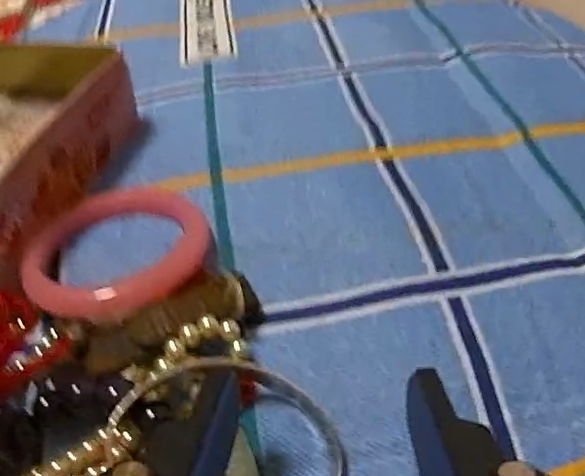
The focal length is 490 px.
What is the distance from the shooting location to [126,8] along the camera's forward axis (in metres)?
0.33

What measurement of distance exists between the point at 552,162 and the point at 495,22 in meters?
0.14

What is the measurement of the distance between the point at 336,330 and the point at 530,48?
237mm

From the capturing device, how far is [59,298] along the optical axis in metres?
0.15

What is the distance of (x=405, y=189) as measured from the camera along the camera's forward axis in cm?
20.9

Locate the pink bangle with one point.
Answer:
(114, 256)

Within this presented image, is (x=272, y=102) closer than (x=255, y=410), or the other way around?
(x=255, y=410)

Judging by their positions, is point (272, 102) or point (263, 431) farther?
point (272, 102)

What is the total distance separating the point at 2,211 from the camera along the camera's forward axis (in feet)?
0.55

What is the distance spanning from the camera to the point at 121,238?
202 millimetres

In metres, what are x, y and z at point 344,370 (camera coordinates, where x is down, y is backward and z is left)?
(0.043, -0.157, -0.017)

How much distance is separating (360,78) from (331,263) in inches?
5.17

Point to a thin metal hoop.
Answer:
[338,454]

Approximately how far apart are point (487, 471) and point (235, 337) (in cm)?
9.6

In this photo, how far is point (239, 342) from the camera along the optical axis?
155 mm

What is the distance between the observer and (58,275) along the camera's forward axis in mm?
190

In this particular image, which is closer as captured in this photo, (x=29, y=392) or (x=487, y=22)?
(x=29, y=392)

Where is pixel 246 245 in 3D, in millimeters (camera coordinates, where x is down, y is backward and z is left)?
(3, -194, 18)

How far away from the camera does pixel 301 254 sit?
19.0 cm
